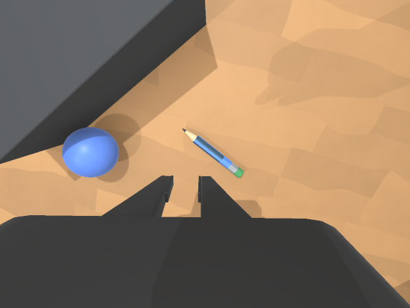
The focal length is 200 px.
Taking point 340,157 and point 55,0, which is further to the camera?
point 340,157

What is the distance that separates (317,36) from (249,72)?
77 mm

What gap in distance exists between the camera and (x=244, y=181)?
0.26 meters

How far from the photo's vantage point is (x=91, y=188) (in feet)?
0.89

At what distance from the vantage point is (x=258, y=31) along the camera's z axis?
21.8 centimetres

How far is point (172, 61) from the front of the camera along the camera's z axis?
0.23 meters

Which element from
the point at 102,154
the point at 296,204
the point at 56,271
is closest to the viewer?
the point at 56,271

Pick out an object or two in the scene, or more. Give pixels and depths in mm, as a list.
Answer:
- box [71, 60]: 142 mm
- ball [90, 152]: 203 mm
- pencil [215, 154]: 245 mm

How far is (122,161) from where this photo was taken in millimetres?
261

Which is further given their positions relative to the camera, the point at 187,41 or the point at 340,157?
the point at 340,157

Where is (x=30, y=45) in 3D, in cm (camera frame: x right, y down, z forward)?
(-12.2, -7.5, 14.0)

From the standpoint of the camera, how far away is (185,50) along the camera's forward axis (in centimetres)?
22.5

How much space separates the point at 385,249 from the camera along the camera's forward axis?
285 millimetres

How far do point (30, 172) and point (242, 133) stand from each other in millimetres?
285

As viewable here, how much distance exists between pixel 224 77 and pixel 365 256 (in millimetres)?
313

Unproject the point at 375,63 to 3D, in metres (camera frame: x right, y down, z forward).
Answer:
(0.184, -0.098, 0.224)

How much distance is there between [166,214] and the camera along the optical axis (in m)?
0.28

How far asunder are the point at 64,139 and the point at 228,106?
192 mm
